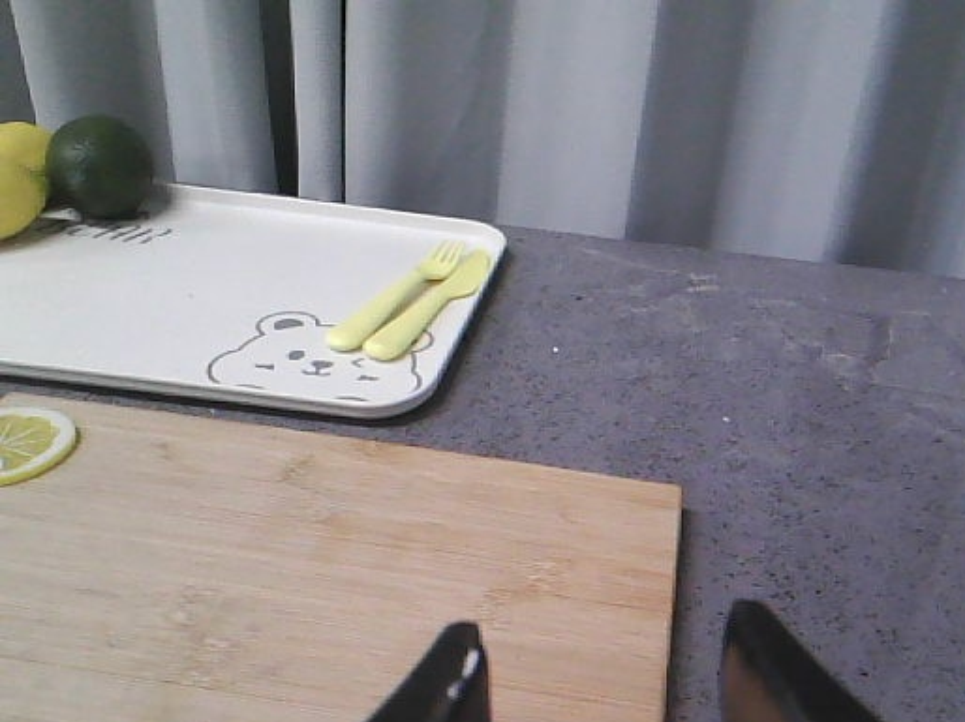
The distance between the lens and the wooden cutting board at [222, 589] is 13.8 inches.
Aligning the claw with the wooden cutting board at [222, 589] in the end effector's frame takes 5.7 inches to the left and 4.3 inches down.
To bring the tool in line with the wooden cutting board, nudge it left.
